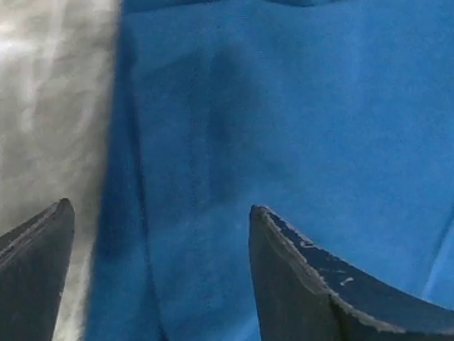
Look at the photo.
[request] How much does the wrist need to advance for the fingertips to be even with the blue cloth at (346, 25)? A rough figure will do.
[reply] 6 cm
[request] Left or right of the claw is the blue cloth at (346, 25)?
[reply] right
